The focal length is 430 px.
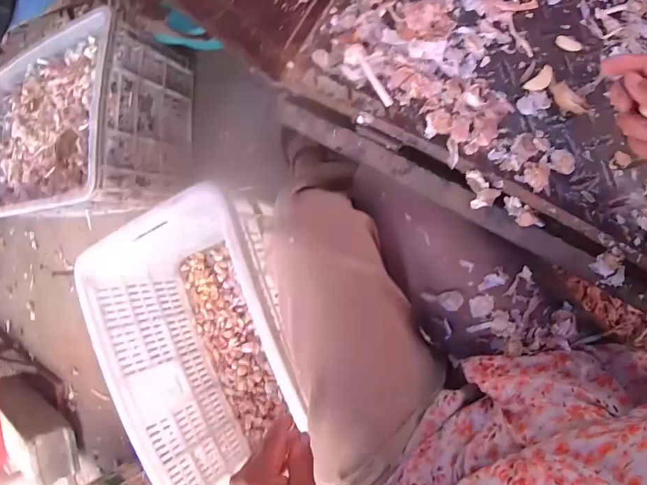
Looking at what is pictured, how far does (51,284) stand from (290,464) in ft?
3.944

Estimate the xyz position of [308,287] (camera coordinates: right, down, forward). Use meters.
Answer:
(-0.013, 0.039, 0.375)

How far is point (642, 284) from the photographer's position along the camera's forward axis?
30.8cm

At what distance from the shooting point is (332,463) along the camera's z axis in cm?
38.1

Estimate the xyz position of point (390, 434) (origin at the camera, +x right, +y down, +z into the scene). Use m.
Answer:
(0.057, 0.182, 0.371)

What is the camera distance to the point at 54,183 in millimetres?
747

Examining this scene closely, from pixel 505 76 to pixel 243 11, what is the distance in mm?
241

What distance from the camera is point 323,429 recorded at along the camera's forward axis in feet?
1.271

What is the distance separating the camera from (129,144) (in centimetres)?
74.9

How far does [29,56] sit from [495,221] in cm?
111.5

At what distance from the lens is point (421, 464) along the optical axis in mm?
324

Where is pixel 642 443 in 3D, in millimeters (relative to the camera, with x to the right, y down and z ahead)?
(190, 135, 190)

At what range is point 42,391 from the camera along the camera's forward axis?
47.17 inches

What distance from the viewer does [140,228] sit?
65.0cm

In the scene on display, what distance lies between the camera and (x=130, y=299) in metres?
0.774

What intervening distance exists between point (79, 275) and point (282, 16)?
58.6cm
